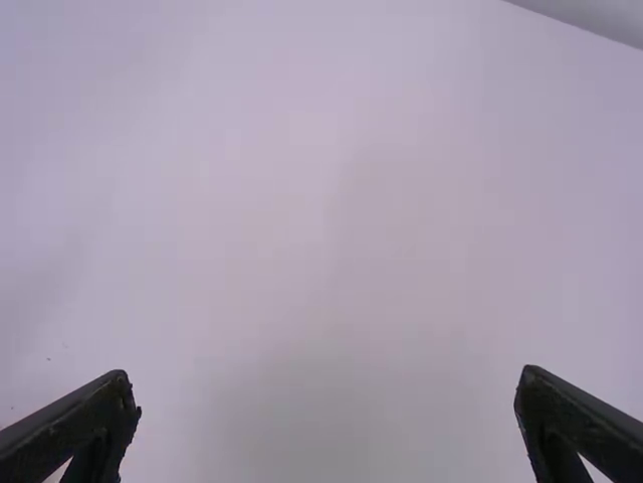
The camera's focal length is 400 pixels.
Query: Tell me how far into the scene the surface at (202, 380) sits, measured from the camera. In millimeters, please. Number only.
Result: 202
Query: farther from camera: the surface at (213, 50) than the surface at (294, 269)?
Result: yes
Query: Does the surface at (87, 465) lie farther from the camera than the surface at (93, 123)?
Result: no
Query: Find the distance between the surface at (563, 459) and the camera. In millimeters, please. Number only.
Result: 81
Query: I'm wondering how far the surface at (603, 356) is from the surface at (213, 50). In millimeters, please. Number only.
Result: 310
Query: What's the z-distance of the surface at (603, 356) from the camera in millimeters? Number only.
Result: 229
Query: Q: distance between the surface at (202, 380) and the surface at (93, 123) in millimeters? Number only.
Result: 168
